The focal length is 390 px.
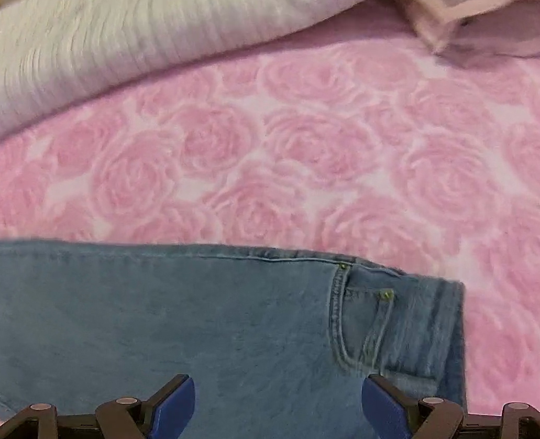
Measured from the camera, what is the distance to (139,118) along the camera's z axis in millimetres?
524

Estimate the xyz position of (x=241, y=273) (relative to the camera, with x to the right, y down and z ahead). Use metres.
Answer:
(-0.026, 0.049, 0.358)

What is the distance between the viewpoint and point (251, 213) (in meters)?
0.40

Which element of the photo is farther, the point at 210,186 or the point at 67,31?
the point at 67,31

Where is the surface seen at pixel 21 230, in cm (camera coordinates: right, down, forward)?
(-32.8, 0.0, 45.3)

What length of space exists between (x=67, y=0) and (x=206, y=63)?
412 millimetres

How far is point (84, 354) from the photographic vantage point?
337mm

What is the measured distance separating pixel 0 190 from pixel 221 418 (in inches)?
19.13

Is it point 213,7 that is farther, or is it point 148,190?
point 213,7

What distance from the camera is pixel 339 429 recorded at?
25.3cm

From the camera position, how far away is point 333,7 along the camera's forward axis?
0.52m

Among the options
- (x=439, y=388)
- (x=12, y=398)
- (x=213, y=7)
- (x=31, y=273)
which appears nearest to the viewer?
(x=439, y=388)

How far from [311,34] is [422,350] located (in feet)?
1.64

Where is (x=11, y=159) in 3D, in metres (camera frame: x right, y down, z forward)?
(-0.411, -0.117, 0.541)

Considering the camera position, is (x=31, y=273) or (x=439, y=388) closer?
(x=439, y=388)

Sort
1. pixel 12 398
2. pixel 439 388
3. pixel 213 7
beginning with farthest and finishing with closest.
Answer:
pixel 213 7, pixel 12 398, pixel 439 388

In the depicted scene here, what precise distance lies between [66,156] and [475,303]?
536mm

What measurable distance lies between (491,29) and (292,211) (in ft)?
1.40

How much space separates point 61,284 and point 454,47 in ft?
1.98

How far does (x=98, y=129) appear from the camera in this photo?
53.0cm

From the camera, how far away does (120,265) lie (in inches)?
15.35

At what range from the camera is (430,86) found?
482 millimetres

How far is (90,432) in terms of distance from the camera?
0.251ft
